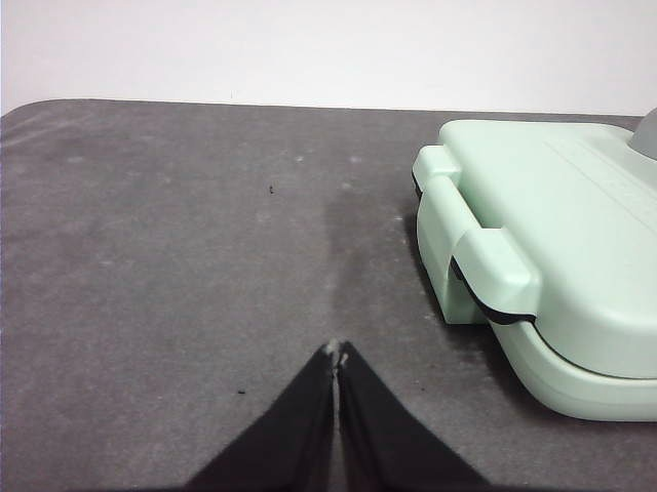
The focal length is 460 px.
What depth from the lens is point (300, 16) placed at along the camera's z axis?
0.63 meters

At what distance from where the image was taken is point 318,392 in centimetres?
9.2

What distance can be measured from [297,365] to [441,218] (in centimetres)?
12.7

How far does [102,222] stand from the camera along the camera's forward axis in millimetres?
393

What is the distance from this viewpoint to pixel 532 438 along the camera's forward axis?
240 millimetres

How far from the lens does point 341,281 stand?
0.34 metres

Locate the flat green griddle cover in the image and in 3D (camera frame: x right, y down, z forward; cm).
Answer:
(554, 247), at (10.8, 0.1, 23.1)

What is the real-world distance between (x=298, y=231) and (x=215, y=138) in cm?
24.0

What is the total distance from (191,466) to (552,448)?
177mm

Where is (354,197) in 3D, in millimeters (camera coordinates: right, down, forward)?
(18, -48, 456)

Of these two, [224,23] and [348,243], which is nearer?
[348,243]

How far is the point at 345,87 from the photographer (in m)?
0.69

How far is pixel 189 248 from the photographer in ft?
1.21

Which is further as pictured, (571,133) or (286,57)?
(286,57)

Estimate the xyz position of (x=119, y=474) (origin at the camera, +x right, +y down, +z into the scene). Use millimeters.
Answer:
(-99, 104, 214)

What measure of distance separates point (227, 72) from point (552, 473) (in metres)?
0.62

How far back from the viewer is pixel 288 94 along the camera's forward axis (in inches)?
27.03

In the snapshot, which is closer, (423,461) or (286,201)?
(423,461)
